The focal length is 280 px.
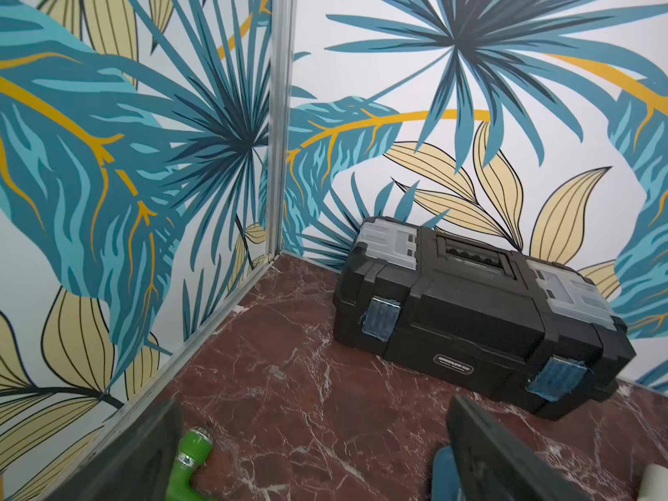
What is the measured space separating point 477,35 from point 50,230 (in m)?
0.61

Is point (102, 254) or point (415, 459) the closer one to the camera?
point (102, 254)

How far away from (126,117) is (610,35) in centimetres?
64.0

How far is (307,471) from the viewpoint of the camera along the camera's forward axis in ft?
1.19

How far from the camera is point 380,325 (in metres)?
0.46

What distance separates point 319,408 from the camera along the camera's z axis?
0.43 m

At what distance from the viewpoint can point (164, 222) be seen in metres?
0.38

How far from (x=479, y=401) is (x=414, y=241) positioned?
0.901 ft

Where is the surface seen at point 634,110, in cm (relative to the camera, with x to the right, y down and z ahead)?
(44.0, -19.4, 44.6)

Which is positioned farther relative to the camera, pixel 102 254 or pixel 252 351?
pixel 252 351

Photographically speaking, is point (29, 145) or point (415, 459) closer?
point (29, 145)

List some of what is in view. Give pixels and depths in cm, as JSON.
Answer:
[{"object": "green hose nozzle", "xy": [191, 459], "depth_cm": 32.3}]

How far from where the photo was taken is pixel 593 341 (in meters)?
0.40

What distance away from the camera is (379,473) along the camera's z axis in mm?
380

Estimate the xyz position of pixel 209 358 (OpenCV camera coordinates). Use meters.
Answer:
(-0.209, 0.169, 0.456)

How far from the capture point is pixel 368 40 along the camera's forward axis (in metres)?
0.49

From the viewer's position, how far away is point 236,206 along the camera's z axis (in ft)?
1.81

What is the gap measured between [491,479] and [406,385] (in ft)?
1.47
